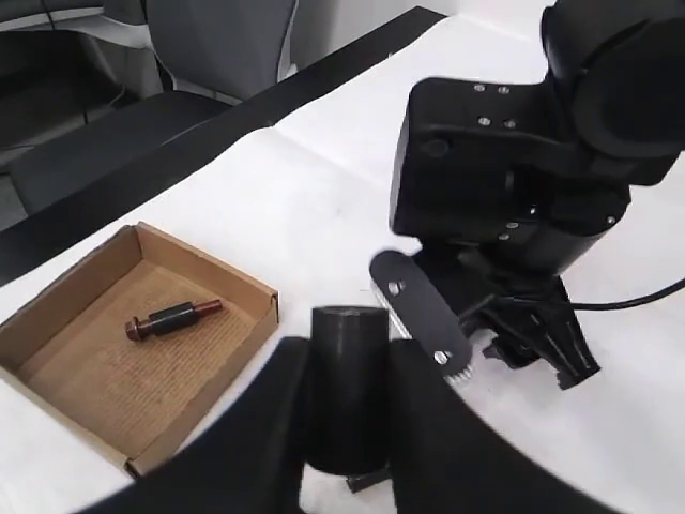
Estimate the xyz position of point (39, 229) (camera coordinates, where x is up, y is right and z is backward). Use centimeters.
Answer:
(0.4, -29.3, -51.3)

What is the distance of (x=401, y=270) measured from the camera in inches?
10.75

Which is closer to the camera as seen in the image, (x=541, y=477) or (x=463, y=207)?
(x=541, y=477)

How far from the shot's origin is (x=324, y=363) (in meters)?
0.107

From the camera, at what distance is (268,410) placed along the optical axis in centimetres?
8.4

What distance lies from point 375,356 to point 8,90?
7.272 feet

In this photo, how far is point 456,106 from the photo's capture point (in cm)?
22.1

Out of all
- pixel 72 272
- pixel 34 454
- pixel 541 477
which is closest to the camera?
pixel 541 477

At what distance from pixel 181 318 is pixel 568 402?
298 mm

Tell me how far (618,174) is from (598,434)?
230 mm

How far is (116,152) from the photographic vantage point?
107.3 centimetres

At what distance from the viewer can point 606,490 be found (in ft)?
1.131

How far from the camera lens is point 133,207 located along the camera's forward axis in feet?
1.754

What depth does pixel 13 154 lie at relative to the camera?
1.700 m

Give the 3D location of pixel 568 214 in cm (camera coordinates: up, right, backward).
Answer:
(0.9, 10.1, -23.9)

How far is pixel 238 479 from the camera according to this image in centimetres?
6.5

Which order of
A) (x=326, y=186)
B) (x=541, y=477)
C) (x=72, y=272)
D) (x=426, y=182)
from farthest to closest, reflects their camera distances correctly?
(x=326, y=186) > (x=72, y=272) > (x=426, y=182) > (x=541, y=477)

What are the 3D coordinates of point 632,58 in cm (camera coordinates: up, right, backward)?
(6.1, 10.0, -18.5)

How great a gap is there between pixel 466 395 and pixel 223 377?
0.581 feet

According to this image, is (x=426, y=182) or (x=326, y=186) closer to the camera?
(x=426, y=182)

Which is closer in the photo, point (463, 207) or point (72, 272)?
point (463, 207)

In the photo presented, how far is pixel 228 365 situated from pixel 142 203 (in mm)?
235

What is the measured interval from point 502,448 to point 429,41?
0.762 meters
